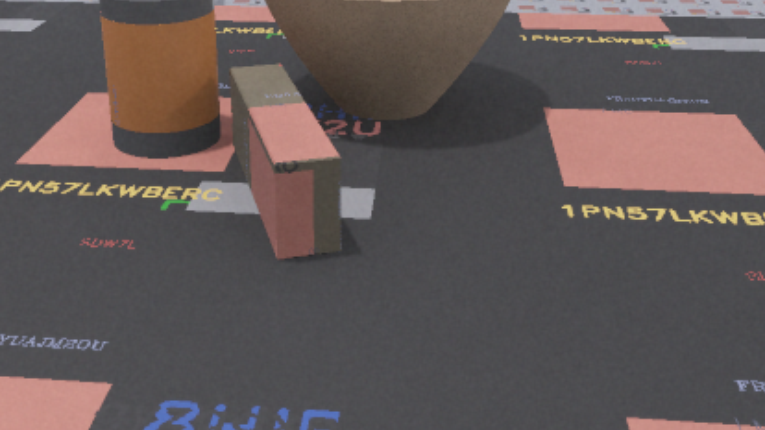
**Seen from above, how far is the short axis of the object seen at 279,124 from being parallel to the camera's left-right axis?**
17°

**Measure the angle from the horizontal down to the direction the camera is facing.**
27°

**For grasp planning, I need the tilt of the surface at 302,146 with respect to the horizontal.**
0°

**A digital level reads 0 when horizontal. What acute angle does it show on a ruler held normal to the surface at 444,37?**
26°

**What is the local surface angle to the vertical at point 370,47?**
28°

